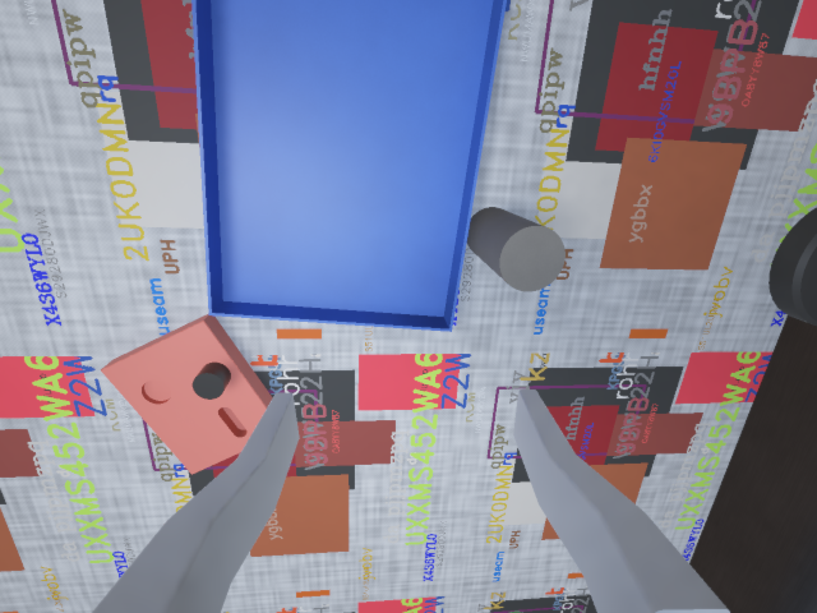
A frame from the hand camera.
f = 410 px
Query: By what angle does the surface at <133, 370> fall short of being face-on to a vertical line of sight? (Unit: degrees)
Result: 0
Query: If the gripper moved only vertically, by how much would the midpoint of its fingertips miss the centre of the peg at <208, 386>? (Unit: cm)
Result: 11.9
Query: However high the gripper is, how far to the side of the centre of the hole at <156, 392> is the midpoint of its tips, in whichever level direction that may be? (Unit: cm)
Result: 15.8
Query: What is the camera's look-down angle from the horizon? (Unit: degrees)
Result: 69
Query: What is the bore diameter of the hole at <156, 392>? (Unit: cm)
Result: 1.8
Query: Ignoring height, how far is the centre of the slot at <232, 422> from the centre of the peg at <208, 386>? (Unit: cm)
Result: 3.7
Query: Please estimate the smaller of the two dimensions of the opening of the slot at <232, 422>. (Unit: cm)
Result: 0.9
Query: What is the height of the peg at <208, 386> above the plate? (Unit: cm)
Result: 1.4
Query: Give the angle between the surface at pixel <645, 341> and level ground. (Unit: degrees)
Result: 0
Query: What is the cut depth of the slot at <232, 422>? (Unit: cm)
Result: 0.8
